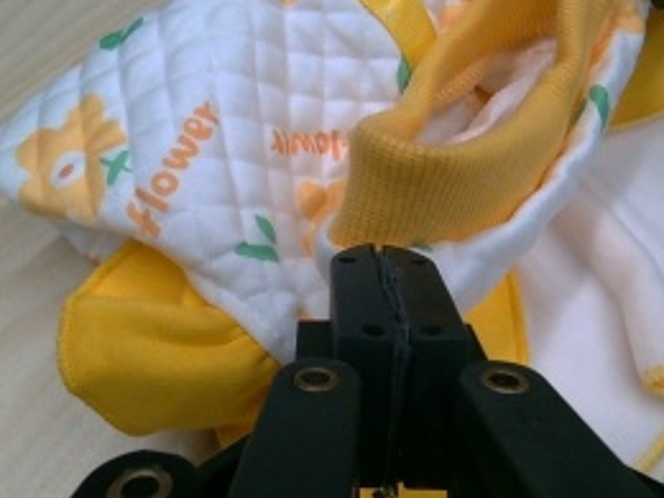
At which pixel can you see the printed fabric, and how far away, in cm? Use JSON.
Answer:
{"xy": [174, 123], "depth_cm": 11.7}

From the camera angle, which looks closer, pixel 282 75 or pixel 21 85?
pixel 282 75

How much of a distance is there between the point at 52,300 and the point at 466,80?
127mm

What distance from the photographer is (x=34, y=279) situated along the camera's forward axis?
15.7 cm

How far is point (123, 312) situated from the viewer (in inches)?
3.84

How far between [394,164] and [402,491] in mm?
67

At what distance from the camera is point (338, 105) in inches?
5.46

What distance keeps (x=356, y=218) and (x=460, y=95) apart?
5.8 cm

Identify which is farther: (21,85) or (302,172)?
(21,85)

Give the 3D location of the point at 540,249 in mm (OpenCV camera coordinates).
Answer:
(63, 0, 167)

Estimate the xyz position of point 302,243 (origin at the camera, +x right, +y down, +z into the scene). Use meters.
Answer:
(-0.006, -0.001, 0.122)

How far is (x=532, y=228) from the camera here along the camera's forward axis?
0.11 meters

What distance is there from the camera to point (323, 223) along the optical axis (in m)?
0.12

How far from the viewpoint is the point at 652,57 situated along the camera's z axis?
7.92 inches

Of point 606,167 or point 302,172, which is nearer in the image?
point 302,172

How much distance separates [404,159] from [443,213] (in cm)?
1.4

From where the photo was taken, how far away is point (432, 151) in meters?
0.09

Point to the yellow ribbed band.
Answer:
[468, 151]

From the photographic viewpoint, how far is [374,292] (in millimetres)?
90
